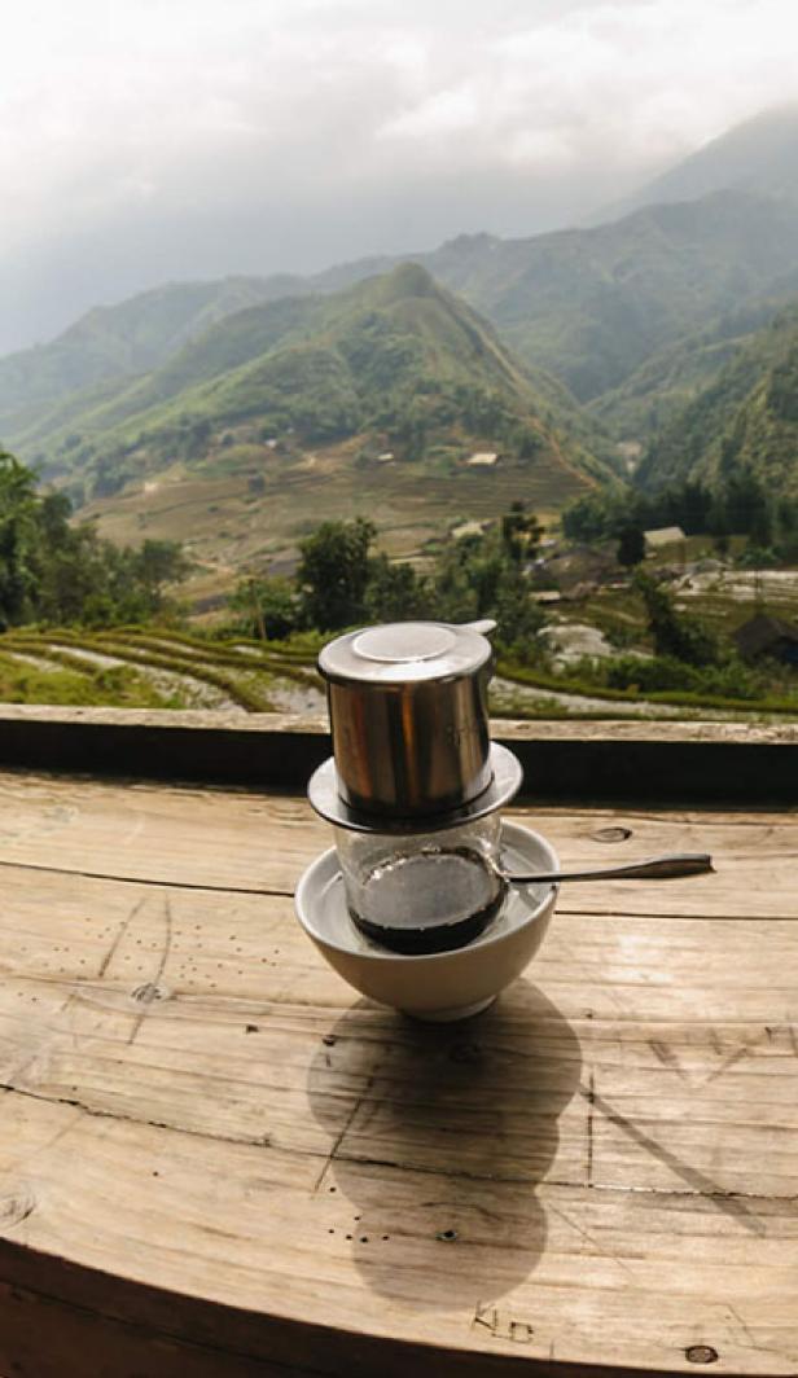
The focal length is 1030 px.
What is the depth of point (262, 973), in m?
0.55
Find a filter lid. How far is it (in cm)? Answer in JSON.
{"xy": [407, 652], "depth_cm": 41.1}
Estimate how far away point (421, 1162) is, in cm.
42.2
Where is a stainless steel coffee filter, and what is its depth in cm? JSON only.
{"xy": [410, 716], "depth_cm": 39.4}
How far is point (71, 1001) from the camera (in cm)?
55.3
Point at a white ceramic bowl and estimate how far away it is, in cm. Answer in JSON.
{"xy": [435, 969], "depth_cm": 42.1}
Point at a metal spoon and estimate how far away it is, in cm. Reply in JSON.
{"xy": [627, 870], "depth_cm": 41.8}
